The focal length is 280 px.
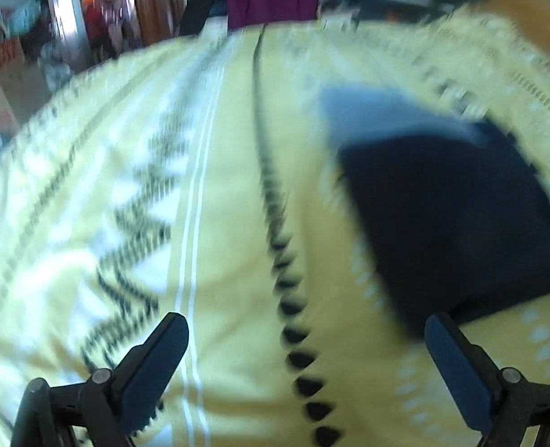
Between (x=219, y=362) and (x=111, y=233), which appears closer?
(x=219, y=362)

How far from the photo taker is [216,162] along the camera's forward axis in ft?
0.935

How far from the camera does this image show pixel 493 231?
17.1 cm

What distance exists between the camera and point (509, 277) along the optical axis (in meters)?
0.144

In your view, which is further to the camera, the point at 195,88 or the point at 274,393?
the point at 195,88

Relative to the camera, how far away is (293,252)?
0.660 feet

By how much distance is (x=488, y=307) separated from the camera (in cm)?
13.8

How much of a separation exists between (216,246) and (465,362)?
0.182 m

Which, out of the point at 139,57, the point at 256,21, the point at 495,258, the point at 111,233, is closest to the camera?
the point at 495,258

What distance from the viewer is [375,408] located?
0.121 meters

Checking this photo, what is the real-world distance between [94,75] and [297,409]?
1.127 metres

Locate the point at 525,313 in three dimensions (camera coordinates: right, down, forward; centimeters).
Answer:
(19.0, 6.7, 13.7)

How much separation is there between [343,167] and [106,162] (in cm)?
29.7

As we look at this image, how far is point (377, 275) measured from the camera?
0.590ft

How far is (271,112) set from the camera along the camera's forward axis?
1.163 ft

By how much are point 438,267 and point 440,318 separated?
9.0 cm

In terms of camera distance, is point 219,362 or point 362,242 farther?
point 362,242

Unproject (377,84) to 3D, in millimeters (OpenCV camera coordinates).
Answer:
(172, -247, 416)

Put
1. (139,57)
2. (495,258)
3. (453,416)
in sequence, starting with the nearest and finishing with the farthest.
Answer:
(453,416)
(495,258)
(139,57)

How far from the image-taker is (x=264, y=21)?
41.22 inches

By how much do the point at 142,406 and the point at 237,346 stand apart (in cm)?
9.7

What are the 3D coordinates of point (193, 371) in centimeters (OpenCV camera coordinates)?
(-5.1, 8.8, 14.5)

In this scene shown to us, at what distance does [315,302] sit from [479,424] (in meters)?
0.132
